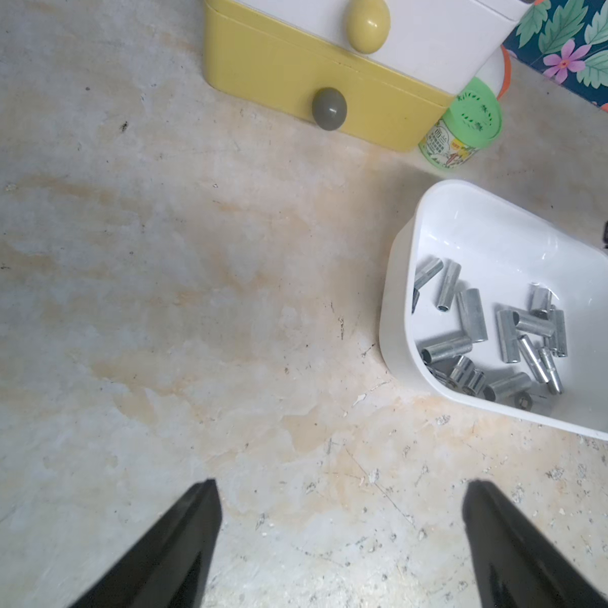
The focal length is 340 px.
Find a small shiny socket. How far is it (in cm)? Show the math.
Location: (467, 298)
Edge pixels: (466, 289), (476, 342)
Span in the image = √((476 − 466)² + (342 − 289)²) = 54 px
Physical span ≈ 4.7 cm
Depth = focal length × physical span / span in the image = 340 × 4.7 / 54 = 29.6 cm
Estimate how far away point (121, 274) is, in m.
0.226
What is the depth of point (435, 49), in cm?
23.9
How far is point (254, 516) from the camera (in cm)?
22.5
